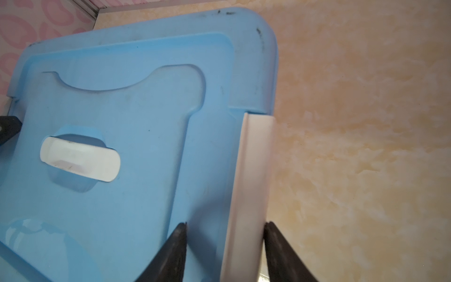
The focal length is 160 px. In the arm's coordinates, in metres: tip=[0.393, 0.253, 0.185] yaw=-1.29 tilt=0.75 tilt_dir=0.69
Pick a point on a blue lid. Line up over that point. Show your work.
Blue lid: at (149, 89)
Going straight down, the gripper lands at: (222, 231)
Gap right in the picture ≈ -0.060 m
Gap up in the picture ≈ 0.093 m
Picture right, in the arm's axes = (cos(yaw), sin(yaw)) = (cos(-1.29), sin(-1.29)) = (0.277, -0.961)
Picture up, in the arm's axes = (-sin(yaw), cos(yaw)) = (0.961, 0.277)
Move = gap right · picture right + gap up · picture up = -0.060 · (0.277, -0.961) + 0.093 · (0.961, 0.277) = (0.073, 0.083) m
New position = tip + move = (0.393, 0.253) + (0.073, 0.083) = (0.466, 0.336) m
Distance to move = √(0.073² + 0.083²) = 0.111 m
Lined up to begin with (within 0.02 m)? 0.111 ≥ 0.02, so no
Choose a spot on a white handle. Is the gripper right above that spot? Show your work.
White handle: at (93, 162)
Going straight down, the gripper lands at: (222, 231)
Gap right in the picture ≈ -0.113 m
Gap up in the picture ≈ 0.041 m
Picture right, in the arm's axes = (cos(yaw), sin(yaw)) = (cos(-1.29), sin(-1.29)) = (0.277, -0.961)
Picture up, in the arm's axes = (-sin(yaw), cos(yaw)) = (0.961, 0.277)
Move = gap right · picture right + gap up · picture up = -0.113 · (0.277, -0.961) + 0.041 · (0.961, 0.277) = (0.008, 0.120) m
New position = tip + move = (0.393, 0.253) + (0.008, 0.120) = (0.401, 0.373) m
Distance to move = √(0.008² + 0.120²) = 0.120 m
Lined up (within 0.02 m)? 0.120 ≥ 0.02, so no
